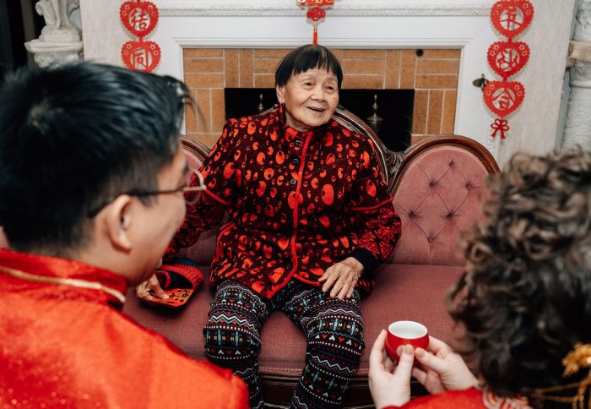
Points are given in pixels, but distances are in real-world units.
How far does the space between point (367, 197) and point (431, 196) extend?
0.41 meters

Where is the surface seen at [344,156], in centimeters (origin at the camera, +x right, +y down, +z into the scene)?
(16, -16, 186)

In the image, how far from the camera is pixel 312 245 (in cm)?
184

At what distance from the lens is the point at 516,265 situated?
0.71m

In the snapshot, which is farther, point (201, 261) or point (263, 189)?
point (201, 261)

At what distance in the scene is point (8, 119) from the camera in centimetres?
80

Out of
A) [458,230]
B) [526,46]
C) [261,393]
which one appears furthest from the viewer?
[526,46]

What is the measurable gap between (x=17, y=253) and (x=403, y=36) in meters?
3.11

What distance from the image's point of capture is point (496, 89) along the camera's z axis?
349 centimetres

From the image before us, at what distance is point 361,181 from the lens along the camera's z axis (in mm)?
1867

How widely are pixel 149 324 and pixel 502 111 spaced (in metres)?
2.68

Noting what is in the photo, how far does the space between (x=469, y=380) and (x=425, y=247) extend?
1.08 meters

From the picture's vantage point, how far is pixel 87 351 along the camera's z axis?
0.76 m

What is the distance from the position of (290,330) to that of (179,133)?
94cm

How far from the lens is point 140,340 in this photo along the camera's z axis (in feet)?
2.68

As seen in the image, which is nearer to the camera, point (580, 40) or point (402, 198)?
point (402, 198)

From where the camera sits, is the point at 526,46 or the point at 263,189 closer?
the point at 263,189

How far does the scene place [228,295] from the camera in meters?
1.71

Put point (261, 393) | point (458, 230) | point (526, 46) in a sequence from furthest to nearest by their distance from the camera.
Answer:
point (526, 46)
point (458, 230)
point (261, 393)

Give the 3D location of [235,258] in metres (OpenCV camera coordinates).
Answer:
(-0.20, 0.18, 1.86)

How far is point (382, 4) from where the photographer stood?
136 inches

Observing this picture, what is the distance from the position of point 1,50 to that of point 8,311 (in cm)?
462

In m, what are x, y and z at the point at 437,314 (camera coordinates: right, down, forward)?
(0.45, 0.35, 1.79)
